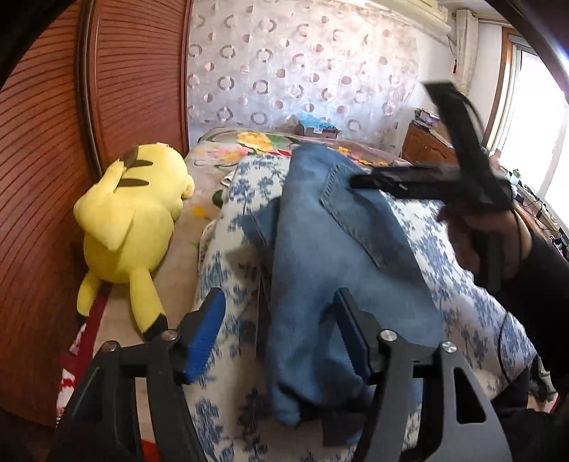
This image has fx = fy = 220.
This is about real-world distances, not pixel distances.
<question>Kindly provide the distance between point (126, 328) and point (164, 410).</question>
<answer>17.2 in</answer>
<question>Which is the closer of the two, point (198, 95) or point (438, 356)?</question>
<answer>Point (438, 356)</answer>
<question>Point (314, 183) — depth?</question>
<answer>7.7 in</answer>
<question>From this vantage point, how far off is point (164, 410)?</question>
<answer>1.6 in</answer>
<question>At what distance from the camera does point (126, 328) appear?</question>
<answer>13.5 in</answer>
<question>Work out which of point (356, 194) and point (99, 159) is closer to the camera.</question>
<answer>Point (356, 194)</answer>
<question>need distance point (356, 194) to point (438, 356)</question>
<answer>6.5 in</answer>
